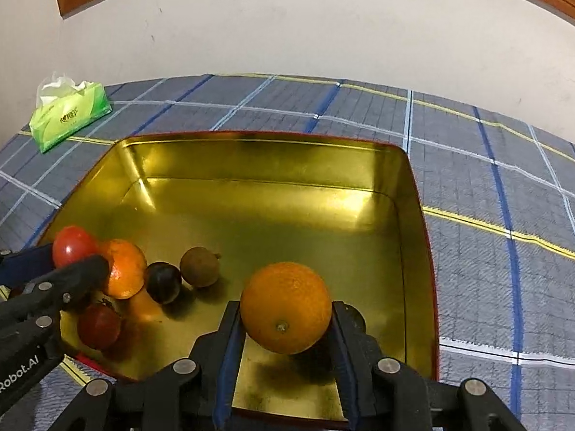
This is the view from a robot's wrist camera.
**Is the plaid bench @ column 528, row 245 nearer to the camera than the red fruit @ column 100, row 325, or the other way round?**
The red fruit.

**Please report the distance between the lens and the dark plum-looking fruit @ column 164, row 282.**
Approximately 16 centimetres.

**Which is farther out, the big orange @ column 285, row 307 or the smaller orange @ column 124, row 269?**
The smaller orange.

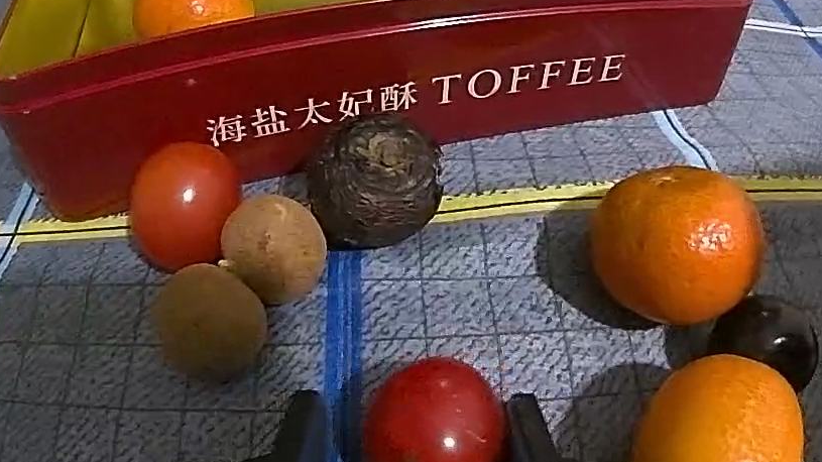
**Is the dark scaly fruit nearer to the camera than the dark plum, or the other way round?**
The dark plum.

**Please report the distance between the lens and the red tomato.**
Approximately 10 centimetres.

